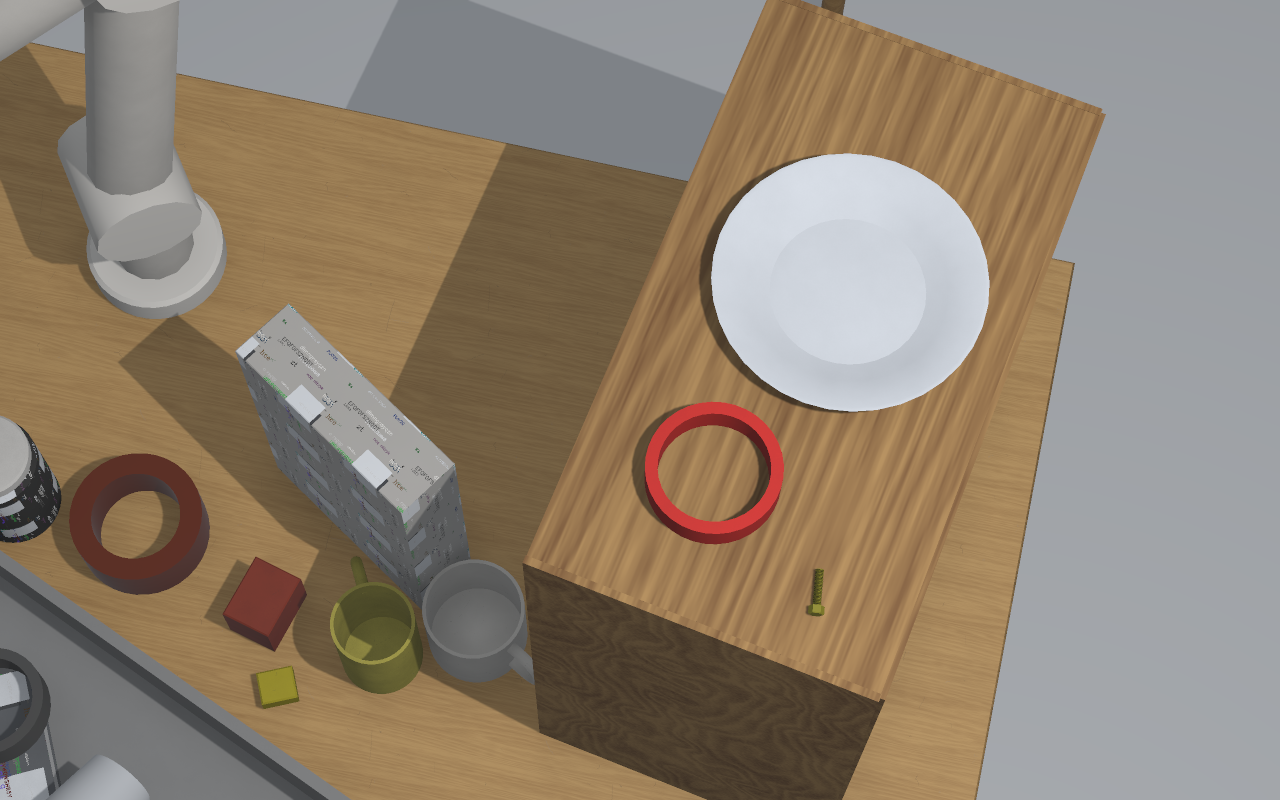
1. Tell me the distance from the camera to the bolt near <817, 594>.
The distance between the lens and the bolt near <817, 594> is 1.77 metres.
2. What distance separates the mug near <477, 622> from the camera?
The mug near <477, 622> sits 2.29 metres from the camera.
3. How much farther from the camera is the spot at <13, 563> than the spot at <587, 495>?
Depth-wise, the spot at <13, 563> exceeds the spot at <587, 495> by 0.44 metres.
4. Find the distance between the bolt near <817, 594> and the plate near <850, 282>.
The 3D distance between the bolt near <817, 594> and the plate near <850, 282> comes to 0.23 metres.
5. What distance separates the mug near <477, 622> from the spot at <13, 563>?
The mug near <477, 622> and the spot at <13, 563> sit about 0.39 metres from each other.
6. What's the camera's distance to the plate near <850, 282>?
From where the picture was taken, the plate near <850, 282> is about 1.84 metres away.
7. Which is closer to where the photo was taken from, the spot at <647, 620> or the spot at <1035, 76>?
The nearer to the camera, of the spot at <647, 620> and the spot at <1035, 76>, is the spot at <647, 620>.
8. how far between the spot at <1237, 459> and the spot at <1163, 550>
The spot at <1237, 459> and the spot at <1163, 550> are 0.15 metres apart.
